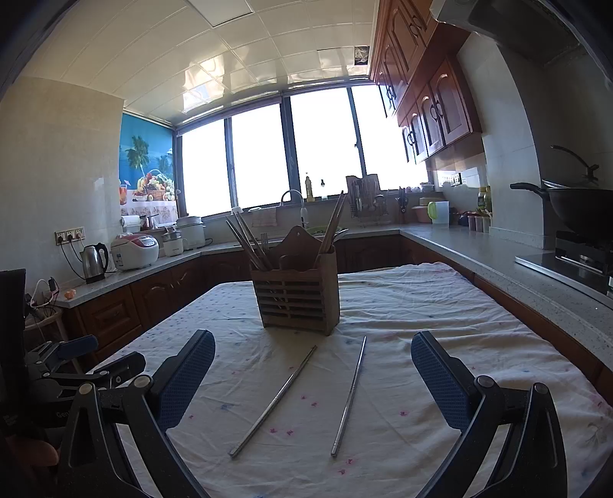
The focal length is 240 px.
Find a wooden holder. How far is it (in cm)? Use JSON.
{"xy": [294, 300], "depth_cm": 40.3}
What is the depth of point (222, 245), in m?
1.840
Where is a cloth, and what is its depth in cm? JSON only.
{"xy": [399, 438], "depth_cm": 16.3}
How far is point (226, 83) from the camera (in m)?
1.617
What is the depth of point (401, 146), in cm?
182.3
